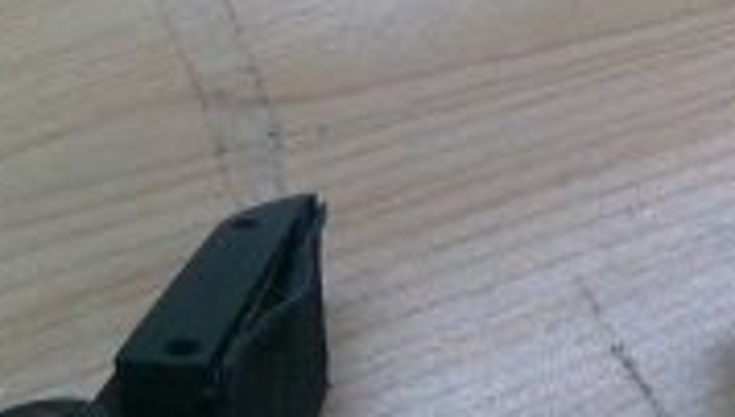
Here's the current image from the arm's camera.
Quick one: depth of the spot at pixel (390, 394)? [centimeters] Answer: Close to 11 cm.
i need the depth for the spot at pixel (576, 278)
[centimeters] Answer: 11 cm from the camera.
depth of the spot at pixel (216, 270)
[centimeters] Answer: Maybe 8 cm.
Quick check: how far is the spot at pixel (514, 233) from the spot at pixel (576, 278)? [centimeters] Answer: Close to 1 cm.
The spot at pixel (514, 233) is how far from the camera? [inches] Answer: About 5 in.
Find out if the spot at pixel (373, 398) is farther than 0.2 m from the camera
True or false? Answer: False.
